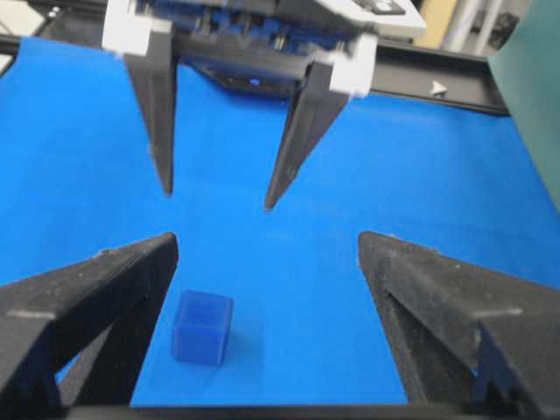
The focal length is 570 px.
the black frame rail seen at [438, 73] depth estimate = 829 mm
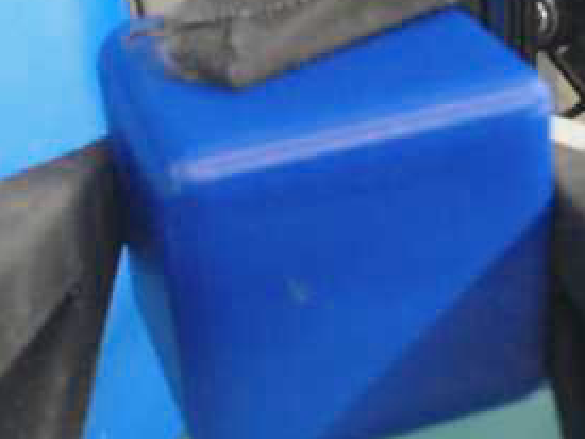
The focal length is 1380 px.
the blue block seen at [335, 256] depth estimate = 138 mm
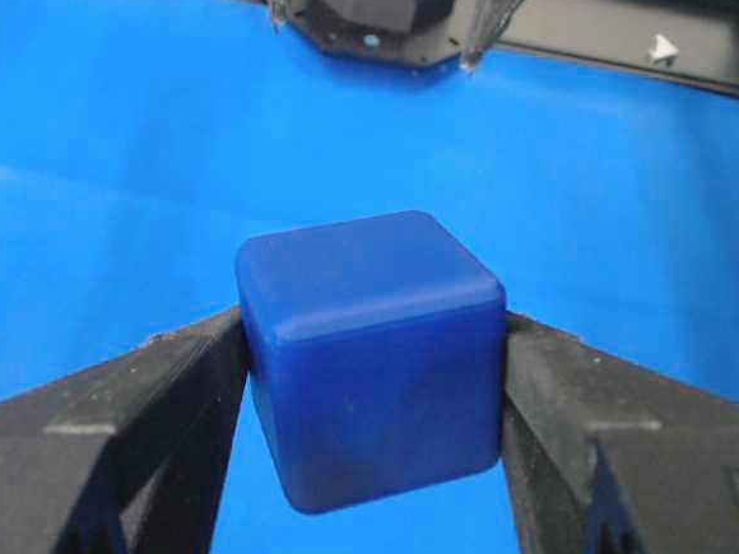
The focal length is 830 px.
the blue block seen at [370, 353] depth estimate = 133 mm
